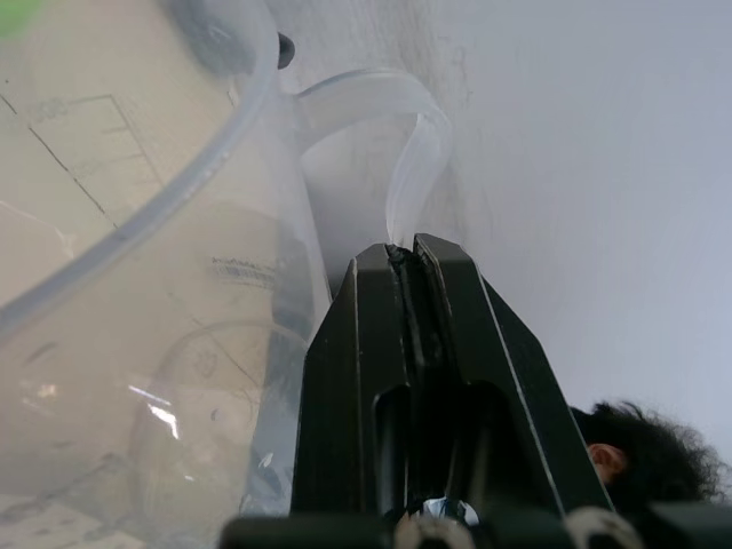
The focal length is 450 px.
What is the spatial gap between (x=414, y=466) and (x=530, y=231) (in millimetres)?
829

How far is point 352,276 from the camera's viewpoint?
0.072 meters

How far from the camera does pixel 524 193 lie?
80.7cm

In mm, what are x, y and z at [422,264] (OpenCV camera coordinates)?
(10, -1, 76)

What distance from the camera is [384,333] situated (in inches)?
2.40

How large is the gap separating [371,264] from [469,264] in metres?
0.016

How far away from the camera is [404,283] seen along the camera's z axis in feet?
0.240

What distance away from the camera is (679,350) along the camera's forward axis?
0.804m

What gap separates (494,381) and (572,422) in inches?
0.42

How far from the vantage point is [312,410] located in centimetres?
5.5

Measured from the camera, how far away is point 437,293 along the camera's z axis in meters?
0.068

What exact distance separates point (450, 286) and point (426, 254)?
0.011 meters

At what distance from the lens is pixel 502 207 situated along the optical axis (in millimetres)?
825

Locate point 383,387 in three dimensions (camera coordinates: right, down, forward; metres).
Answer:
(0.002, 0.014, 0.055)

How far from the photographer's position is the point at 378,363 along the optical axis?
2.26 inches

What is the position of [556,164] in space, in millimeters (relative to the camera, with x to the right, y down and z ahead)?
(334, -189, 781)
